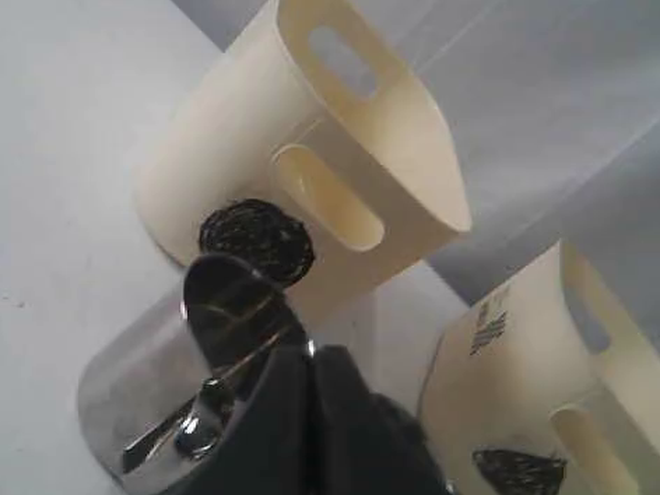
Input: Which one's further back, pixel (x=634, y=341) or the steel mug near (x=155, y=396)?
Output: pixel (x=634, y=341)
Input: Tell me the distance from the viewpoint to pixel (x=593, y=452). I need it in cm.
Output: approx. 49.9 cm
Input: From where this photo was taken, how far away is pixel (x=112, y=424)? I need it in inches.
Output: approx. 11.9 in
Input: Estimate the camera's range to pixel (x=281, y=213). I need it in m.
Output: approx. 0.387 m
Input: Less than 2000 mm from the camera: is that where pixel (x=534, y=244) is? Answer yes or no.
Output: yes
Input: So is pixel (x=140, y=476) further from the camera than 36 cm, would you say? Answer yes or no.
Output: no
